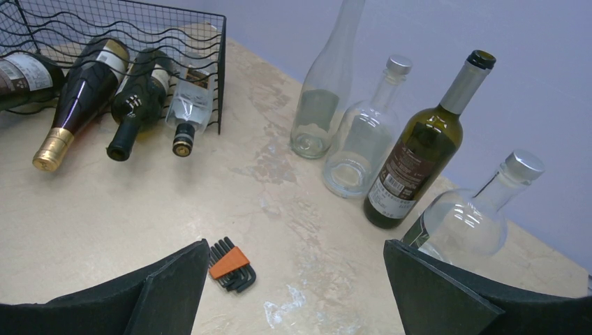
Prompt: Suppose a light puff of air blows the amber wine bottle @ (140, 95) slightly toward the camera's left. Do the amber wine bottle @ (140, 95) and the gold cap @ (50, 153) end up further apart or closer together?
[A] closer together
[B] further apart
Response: A

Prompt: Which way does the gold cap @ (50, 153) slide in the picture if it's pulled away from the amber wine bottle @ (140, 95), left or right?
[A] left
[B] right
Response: A

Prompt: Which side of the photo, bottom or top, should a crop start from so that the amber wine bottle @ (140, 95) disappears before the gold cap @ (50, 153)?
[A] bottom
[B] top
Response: B

